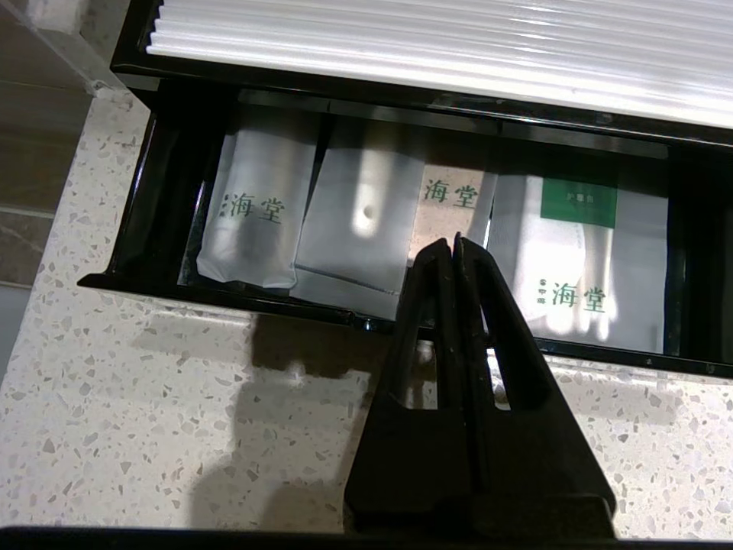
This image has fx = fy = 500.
1. So which is further, point (447, 142) or point (545, 57)?
point (447, 142)
2. So which is further, point (238, 222) or point (712, 373)?
point (238, 222)
3. So which is further, point (306, 338) or point (631, 322)?
point (306, 338)
